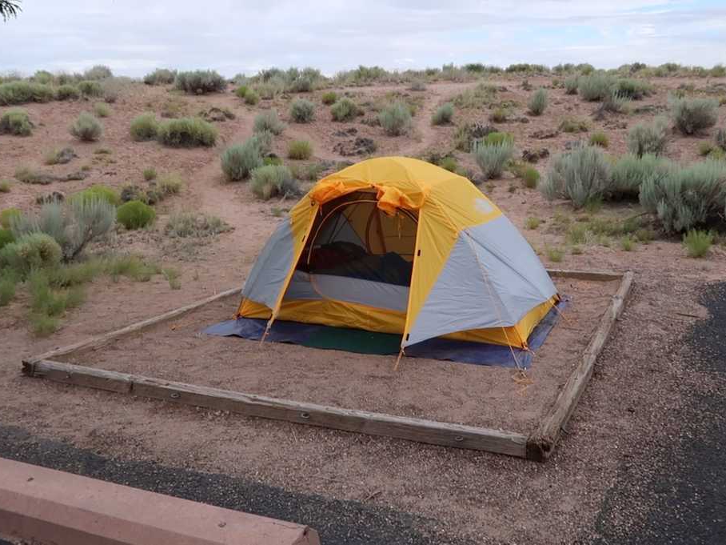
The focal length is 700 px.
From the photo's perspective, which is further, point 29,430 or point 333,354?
point 333,354

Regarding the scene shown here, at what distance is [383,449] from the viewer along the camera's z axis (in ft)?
15.1

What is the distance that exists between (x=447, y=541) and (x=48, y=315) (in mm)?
6000

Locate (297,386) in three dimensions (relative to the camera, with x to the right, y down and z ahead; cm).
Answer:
(-53, 92, 568)

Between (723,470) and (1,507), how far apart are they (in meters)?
4.07

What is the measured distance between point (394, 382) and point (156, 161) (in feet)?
43.8

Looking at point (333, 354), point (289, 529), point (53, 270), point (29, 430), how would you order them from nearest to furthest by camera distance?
1. point (289, 529)
2. point (29, 430)
3. point (333, 354)
4. point (53, 270)

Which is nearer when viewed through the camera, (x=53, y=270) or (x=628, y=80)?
(x=53, y=270)

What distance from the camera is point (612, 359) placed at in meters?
6.05

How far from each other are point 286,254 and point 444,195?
168 centimetres

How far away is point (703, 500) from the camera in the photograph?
3821 millimetres

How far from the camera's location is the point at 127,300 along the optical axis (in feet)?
28.5

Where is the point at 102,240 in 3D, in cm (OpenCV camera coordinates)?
(-435, -53, 1185)

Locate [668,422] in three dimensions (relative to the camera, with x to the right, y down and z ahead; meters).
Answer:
(2.12, 1.05, 4.82)

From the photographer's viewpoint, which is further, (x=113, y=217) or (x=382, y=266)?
(x=113, y=217)

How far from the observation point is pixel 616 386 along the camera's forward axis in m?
5.49

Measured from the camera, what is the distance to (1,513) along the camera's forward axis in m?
3.73

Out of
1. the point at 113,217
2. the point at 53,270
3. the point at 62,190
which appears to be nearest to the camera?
the point at 53,270

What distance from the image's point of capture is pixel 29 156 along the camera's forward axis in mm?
16948

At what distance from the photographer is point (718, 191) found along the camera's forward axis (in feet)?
35.8

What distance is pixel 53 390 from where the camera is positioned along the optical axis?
231 inches

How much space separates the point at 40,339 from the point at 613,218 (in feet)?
30.4

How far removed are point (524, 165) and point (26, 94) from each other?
1514 cm
